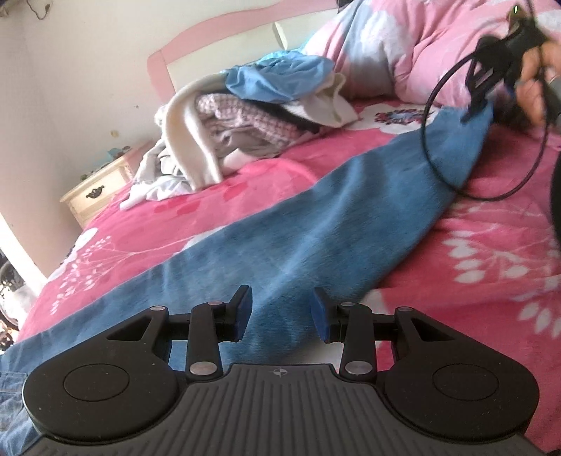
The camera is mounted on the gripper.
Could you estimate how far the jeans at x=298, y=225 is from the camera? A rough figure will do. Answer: 246 millimeters
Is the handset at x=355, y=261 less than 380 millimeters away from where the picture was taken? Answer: No handset in view, so I can't say.
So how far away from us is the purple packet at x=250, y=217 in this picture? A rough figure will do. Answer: I can't answer that: there isn't a purple packet in the photo.
